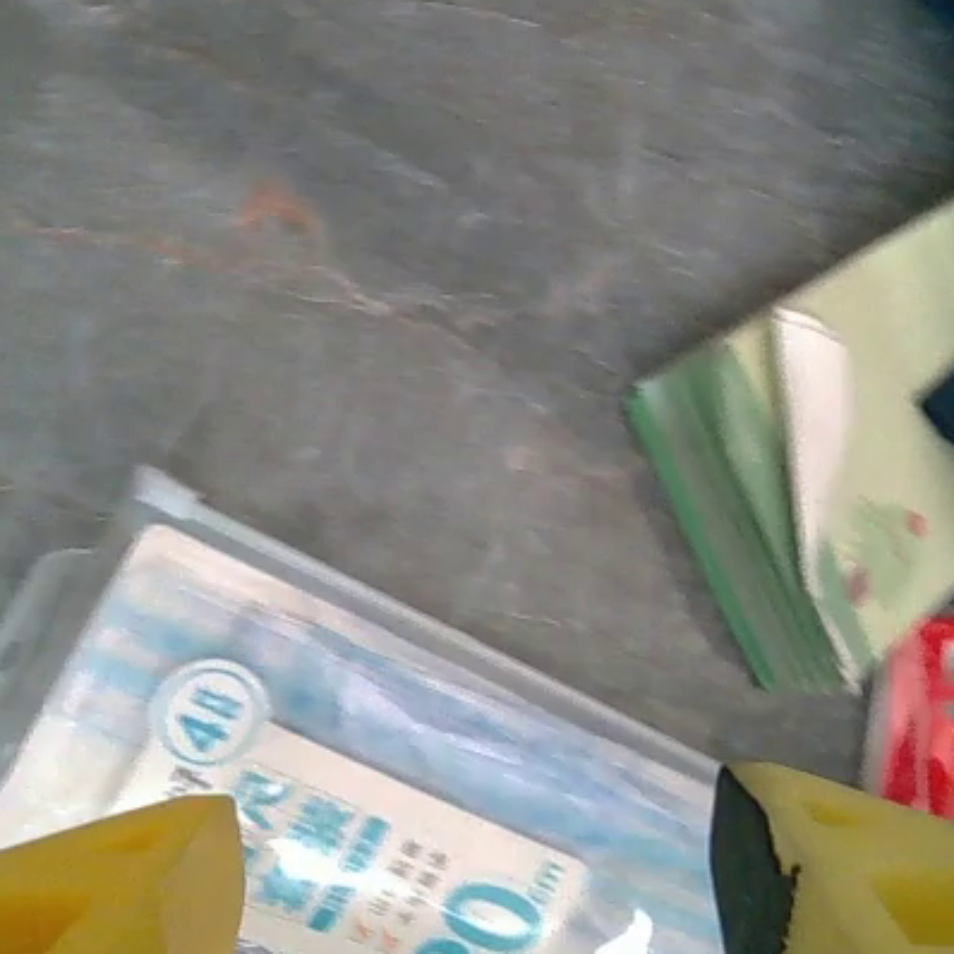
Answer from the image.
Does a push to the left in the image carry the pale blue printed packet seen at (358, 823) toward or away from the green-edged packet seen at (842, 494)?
away from
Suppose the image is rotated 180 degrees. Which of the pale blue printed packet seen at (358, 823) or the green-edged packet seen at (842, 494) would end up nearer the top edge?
the pale blue printed packet
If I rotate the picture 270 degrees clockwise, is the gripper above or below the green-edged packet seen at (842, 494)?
below
